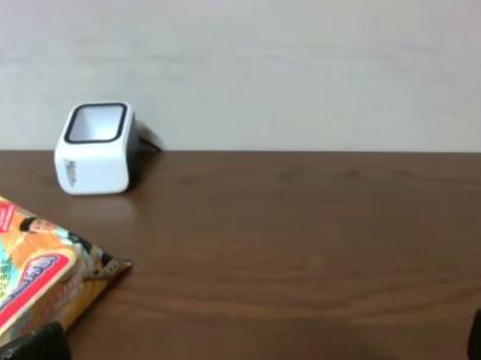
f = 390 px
The gripper backs away from the white barcode scanner by moving to the right.
Considering only the image's vertical axis, the way the white barcode scanner lies from the snack packet is up.
the depth move for the white barcode scanner to reach the snack packet, relative to the camera, is closer
Keeping the gripper fixed, to line up with it the snack packet would have to be pushed in this view to the right.
